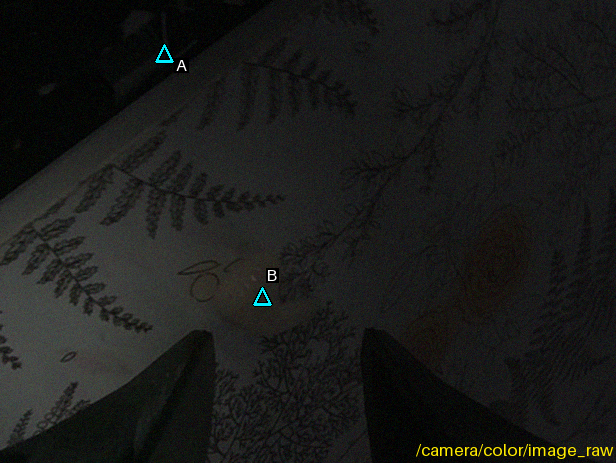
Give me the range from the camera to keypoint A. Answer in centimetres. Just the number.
12.9
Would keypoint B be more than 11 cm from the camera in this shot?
yes
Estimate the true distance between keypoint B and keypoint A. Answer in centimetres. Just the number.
6.1
